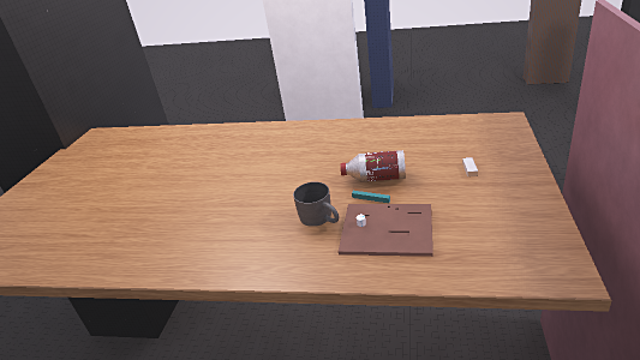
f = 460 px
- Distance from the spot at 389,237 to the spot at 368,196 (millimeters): 140
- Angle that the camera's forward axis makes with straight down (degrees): 56
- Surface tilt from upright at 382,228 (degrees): 89
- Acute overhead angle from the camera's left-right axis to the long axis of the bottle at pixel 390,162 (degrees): 4
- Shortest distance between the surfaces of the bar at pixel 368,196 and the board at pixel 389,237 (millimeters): 12
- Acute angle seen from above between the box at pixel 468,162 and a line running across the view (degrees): 87
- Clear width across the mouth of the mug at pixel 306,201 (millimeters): 73
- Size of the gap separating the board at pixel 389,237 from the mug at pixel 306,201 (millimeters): 17
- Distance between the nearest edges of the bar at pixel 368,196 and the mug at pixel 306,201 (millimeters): 61
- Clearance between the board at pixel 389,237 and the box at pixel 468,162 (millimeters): 139
